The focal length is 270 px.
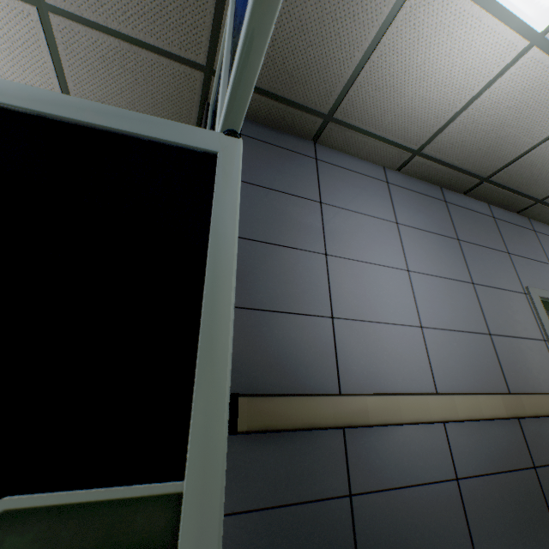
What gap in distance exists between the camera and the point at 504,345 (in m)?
2.45

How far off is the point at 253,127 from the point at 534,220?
157 inches

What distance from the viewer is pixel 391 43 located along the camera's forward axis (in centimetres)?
185

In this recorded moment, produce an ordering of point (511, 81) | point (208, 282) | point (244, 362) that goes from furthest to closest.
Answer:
point (511, 81), point (244, 362), point (208, 282)

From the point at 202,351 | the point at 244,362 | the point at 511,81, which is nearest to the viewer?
the point at 202,351

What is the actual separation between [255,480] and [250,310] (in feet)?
2.79

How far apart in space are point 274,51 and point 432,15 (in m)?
1.01

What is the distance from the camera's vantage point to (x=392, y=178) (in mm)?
2811

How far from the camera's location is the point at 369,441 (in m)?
1.63

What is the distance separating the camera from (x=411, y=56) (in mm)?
1918

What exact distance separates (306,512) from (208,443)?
1.16 metres

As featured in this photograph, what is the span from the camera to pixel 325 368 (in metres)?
1.70

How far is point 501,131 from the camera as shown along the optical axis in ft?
8.11

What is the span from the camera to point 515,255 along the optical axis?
3150mm

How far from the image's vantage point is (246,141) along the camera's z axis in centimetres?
222

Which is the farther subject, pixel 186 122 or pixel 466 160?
pixel 466 160

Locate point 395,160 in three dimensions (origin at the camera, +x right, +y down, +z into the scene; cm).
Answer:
(122, -114, 276)

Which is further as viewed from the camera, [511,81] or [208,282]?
[511,81]

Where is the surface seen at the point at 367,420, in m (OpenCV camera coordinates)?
(0.55, 0.86, 1.61)

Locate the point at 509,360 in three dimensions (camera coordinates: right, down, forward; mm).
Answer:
(2052, 751, 2393)

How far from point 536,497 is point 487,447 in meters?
0.48

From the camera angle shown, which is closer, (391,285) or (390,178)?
(391,285)

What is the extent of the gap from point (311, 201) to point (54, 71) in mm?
2099
